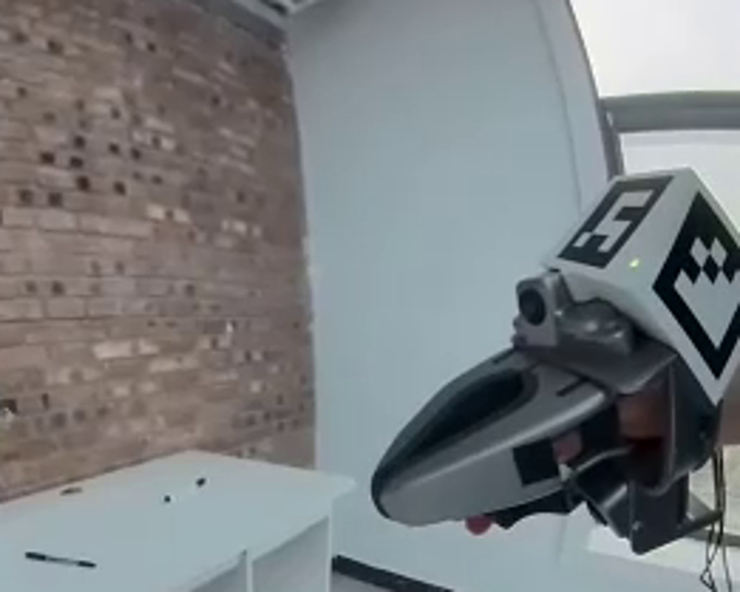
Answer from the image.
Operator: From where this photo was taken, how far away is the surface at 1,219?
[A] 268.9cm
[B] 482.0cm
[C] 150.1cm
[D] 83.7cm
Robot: [D] 83.7cm
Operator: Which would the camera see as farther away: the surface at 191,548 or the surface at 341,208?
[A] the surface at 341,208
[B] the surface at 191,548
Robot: [A] the surface at 341,208
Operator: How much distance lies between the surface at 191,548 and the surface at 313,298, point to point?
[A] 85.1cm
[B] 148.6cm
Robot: [B] 148.6cm
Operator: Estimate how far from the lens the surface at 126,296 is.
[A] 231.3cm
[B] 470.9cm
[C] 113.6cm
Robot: [C] 113.6cm
